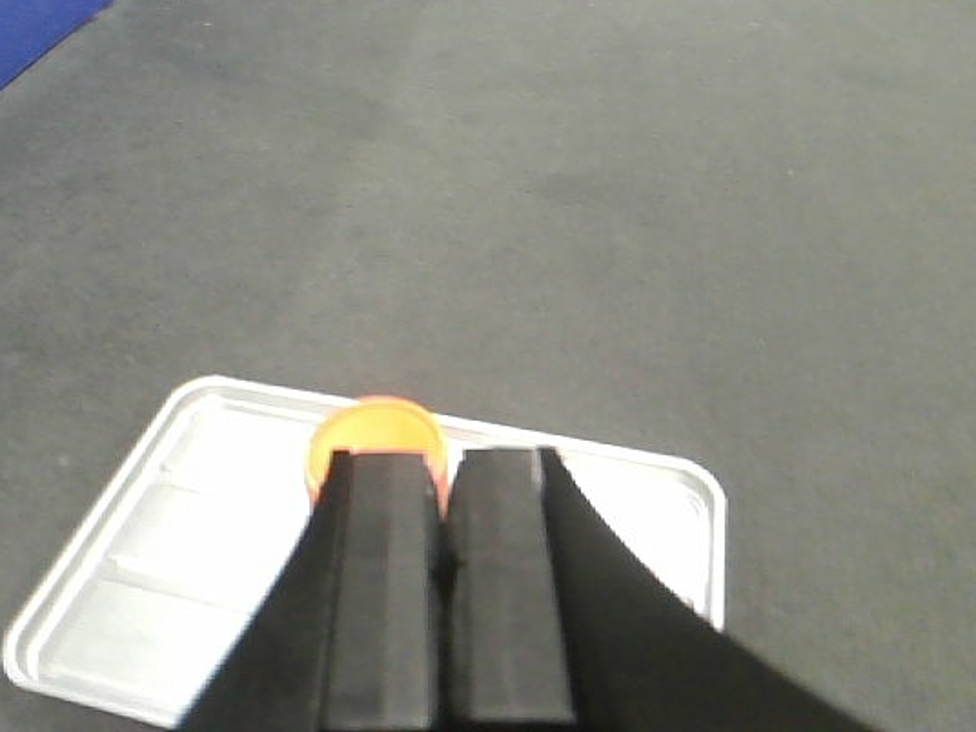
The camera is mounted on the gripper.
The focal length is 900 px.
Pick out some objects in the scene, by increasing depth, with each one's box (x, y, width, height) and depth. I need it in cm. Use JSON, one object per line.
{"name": "orange cup", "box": [306, 397, 142, 115], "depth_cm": 28.8}
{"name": "white tray", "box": [2, 377, 725, 350], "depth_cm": 34.4}

